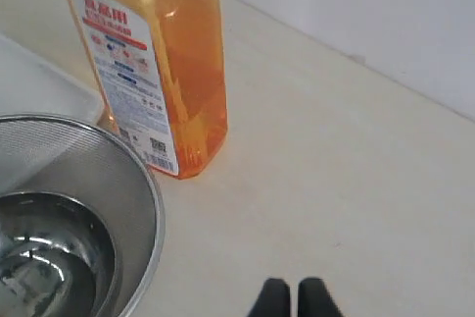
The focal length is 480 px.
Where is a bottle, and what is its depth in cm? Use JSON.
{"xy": [148, 22], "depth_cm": 31.3}
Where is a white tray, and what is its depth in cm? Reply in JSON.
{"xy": [27, 84], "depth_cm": 50.1}
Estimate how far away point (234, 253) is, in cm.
41.8
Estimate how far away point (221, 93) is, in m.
0.430
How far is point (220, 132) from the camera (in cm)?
46.6
